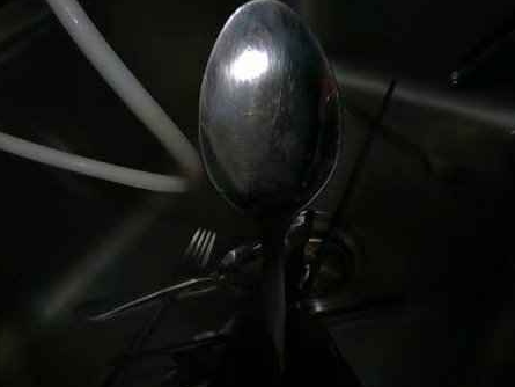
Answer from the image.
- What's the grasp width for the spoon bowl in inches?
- 1.5 in.
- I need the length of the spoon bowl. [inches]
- 2.1 in.
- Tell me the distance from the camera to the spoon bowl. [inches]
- 4.6 in.
